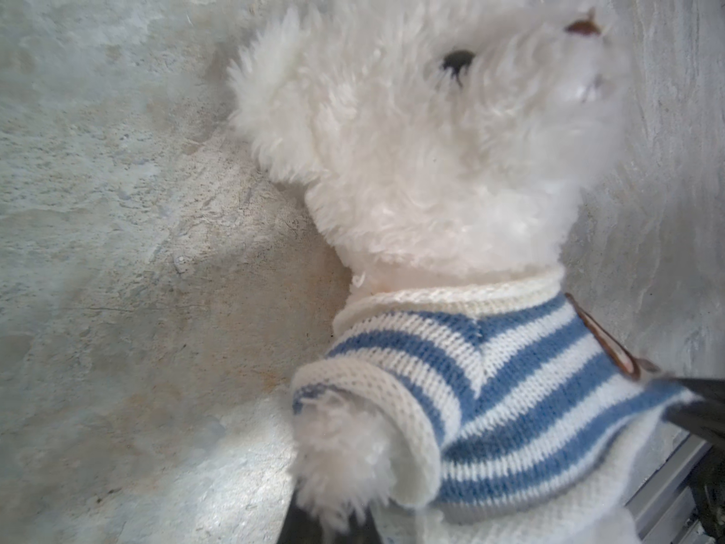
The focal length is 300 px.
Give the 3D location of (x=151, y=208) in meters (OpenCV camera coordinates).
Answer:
(-0.097, -0.027, 0.131)

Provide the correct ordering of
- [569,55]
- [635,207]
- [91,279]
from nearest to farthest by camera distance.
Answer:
[569,55] → [91,279] → [635,207]

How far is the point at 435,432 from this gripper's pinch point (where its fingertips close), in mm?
37

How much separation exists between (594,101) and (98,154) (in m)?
0.181

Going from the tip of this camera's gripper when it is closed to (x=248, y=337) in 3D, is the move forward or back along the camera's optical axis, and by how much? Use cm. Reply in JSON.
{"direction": "forward", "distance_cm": 5.3}

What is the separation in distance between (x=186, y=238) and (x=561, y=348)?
157mm

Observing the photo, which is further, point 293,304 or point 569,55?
point 293,304

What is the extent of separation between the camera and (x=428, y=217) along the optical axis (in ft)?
0.340

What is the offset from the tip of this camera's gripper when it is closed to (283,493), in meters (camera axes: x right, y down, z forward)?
(-0.027, 0.046, 0.051)

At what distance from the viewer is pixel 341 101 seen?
0.114 metres

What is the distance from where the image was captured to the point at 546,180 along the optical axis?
0.329 feet

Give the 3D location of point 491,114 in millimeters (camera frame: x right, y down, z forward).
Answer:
(36, -42, 95)

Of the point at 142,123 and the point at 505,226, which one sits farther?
the point at 142,123

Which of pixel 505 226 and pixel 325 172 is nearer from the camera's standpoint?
pixel 505 226

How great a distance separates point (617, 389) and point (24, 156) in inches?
9.56

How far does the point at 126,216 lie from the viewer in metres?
0.126

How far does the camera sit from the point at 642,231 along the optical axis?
12.61 inches

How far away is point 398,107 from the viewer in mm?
105

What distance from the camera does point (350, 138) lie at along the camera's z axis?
0.370ft

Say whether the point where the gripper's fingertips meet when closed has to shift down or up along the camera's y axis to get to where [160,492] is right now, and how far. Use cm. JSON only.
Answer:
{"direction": "down", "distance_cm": 3.3}

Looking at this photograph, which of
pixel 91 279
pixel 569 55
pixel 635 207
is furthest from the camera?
pixel 635 207

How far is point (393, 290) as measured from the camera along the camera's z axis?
10.8cm

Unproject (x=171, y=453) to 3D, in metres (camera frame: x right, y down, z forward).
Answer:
(-0.085, 0.075, 0.121)

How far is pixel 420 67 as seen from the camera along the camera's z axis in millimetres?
104

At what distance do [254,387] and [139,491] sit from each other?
0.197 feet

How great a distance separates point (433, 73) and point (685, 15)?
0.501m

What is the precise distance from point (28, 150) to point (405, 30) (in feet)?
0.505
